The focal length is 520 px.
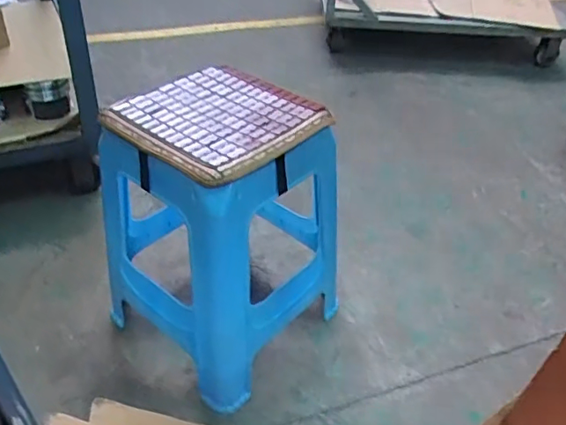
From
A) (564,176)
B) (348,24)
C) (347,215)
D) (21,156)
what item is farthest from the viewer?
(348,24)

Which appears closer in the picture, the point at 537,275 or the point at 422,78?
the point at 537,275

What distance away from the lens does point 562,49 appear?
189.7cm

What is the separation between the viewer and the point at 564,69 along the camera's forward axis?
1909 millimetres

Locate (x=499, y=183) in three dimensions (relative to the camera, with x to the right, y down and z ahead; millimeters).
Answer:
(631, -85, 1520)

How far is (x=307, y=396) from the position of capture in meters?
0.95

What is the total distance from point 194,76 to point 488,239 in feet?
2.75

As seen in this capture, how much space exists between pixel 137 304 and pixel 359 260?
0.51 metres

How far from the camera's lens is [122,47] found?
5.805 ft

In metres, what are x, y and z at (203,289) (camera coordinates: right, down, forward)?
(-0.123, 0.120, 0.810)

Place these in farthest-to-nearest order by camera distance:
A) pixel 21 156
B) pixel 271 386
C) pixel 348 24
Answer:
1. pixel 348 24
2. pixel 21 156
3. pixel 271 386

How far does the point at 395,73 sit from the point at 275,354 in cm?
123.9

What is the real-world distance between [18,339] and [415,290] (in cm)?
81.7

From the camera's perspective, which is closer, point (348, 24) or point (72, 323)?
point (72, 323)

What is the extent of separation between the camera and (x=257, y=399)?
0.94 meters

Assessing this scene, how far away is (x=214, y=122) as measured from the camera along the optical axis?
30.94 inches

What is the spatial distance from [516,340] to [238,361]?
58.7cm

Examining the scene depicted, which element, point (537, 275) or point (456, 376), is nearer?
point (456, 376)

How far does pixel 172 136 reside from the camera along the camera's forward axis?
29.39 inches

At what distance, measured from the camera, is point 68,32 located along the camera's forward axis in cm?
105.0

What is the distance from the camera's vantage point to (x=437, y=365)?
1.02 metres

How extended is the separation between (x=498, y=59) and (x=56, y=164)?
1.52 m

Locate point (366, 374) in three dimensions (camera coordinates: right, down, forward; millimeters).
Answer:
(160, 310, 999)
